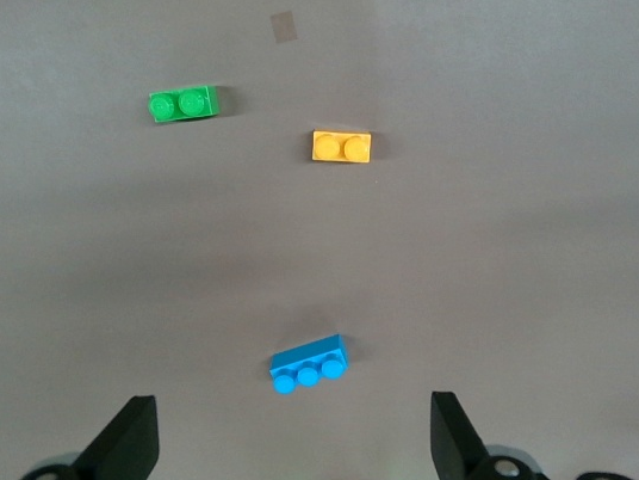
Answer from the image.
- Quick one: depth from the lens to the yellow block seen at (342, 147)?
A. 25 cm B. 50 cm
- B. 50 cm
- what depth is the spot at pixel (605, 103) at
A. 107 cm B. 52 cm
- B. 52 cm
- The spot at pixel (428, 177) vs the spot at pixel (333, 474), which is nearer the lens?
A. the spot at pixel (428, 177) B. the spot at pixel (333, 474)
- A. the spot at pixel (428, 177)
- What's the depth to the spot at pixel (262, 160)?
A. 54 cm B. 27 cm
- A. 54 cm
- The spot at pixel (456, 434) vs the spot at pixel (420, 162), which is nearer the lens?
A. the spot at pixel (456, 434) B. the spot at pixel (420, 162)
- A. the spot at pixel (456, 434)
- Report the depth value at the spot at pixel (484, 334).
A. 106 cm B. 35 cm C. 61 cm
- C. 61 cm
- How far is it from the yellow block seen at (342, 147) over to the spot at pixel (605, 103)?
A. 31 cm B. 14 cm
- A. 31 cm
